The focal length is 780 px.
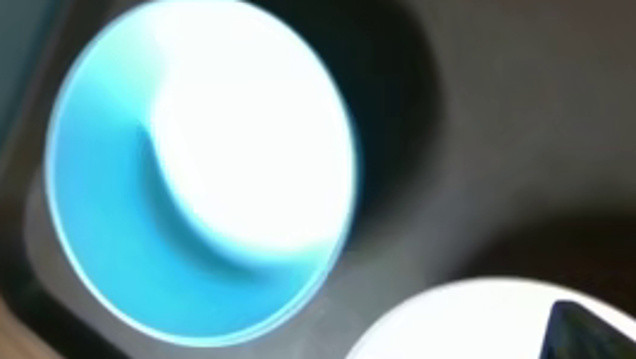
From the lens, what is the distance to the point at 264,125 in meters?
0.303

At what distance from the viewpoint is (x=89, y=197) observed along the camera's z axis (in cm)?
29.6

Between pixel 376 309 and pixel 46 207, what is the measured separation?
156mm

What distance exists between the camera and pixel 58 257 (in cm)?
34.4

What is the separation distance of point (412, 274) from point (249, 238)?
0.210 feet

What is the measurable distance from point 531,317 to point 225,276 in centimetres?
11.5

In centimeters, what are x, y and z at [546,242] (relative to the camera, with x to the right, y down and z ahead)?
(7.5, 2.0, 27.2)

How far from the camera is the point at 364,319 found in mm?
296

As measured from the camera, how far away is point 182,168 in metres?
0.316

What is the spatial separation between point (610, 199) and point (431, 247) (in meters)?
0.062

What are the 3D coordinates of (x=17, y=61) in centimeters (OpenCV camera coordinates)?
(-13.1, -5.1, 32.5)

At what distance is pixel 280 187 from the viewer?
0.992 ft

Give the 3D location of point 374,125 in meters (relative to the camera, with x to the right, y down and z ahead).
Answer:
(0.020, -0.021, 0.291)

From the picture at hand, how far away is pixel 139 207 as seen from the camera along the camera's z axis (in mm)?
311

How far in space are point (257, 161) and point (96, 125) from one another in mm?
64

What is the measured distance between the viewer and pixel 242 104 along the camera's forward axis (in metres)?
0.305

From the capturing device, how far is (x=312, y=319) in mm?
304

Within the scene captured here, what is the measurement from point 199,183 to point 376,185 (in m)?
0.073
